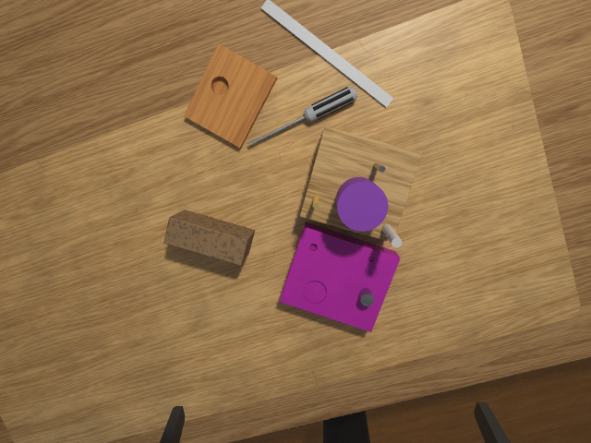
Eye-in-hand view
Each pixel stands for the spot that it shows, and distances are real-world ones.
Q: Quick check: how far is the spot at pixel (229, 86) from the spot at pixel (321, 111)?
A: about 0.096 m
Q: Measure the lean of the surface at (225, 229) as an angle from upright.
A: about 1°
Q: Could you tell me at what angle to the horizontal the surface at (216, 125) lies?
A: about 0°
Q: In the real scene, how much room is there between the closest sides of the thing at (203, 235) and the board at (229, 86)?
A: about 0.081 m
